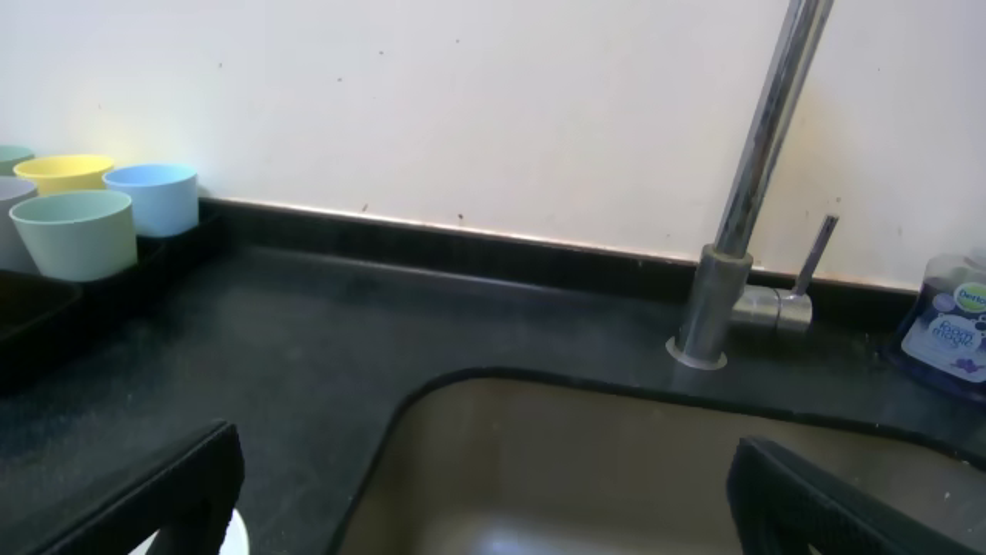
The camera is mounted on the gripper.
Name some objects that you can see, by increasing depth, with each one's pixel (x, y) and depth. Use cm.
sink basin: [484, 466], 30.9 cm
black tray: [45, 322], 33.1 cm
plastic cup: [79, 236], 36.9 cm
metal faucet: [720, 296], 38.0 cm
purple soap bottle: [942, 341], 40.0 cm
plastic cup: [54, 174], 45.3 cm
plastic cup: [164, 196], 45.3 cm

